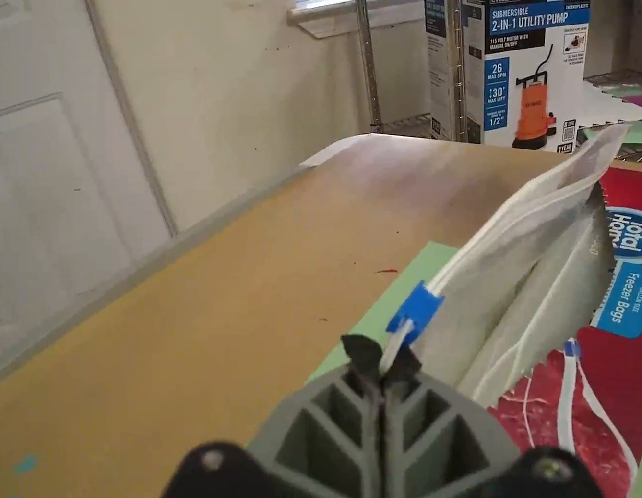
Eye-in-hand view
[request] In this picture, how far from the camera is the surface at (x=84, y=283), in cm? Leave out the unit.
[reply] 126.4
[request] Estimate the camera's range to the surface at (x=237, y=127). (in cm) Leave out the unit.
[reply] 111.7
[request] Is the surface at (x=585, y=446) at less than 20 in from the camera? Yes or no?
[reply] yes
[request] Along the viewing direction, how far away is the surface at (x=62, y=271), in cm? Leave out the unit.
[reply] 123.1
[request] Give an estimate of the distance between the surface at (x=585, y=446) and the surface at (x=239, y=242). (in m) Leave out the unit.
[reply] 0.299
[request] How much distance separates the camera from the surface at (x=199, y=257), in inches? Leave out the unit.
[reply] 15.8
